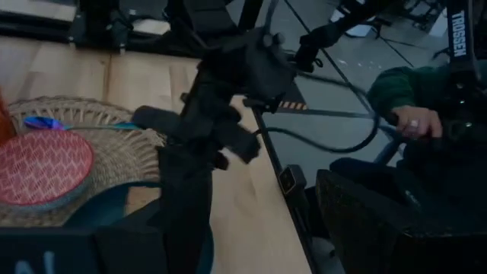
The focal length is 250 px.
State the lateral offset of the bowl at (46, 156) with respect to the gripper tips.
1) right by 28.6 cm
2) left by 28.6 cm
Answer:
2
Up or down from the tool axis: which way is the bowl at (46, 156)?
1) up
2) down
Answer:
2
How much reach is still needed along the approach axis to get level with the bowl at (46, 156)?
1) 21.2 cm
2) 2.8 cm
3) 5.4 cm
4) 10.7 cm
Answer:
1
